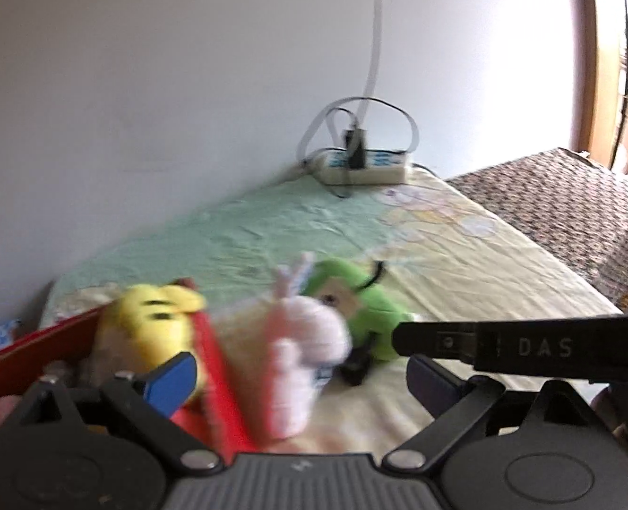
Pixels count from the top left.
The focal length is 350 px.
Input: Estimate the camera's range to pixel x=220, y=422. (Unit: centimetres) Round it. Write numbers in words.
Output: Eighteen centimetres
Input: What is the distance between the camera and the pink rabbit plush @ x=303, y=349? (Unit: centimetres) Round it. Write numbers in words.
Output: Twenty-seven centimetres
Input: When you look at this picture and think about how far things are from the camera, which would you say is nearer, the green plush @ x=365, y=301 or the yellow tiger plush @ x=151, y=321?
Output: The yellow tiger plush
Input: Can you tell how much farther the camera is from pixel x=537, y=229 than from pixel x=328, y=265? (Unit: centimetres) Round it. Write numbers in words.
Output: Thirty-one centimetres
Input: Who's closer to the camera, the power strip @ x=367, y=173 or pixel x=570, y=190?
Output: The power strip @ x=367, y=173
Input: Determine the distance from the yellow tiger plush @ x=151, y=321 to the pink rabbit plush @ x=303, y=349. (Unit: centimetres) Round it. Write numbers in words.
Output: Twelve centimetres
Input: Find the distance between pixel x=112, y=318 and the camera. (Unit: centimetres) Round it. Write numbers in words.
Output: Twenty-two centimetres
Input: Looking at this photo, would you say the brown patterned cover @ x=577, y=203 is nearer to the camera than pixel x=242, y=321?
Output: No
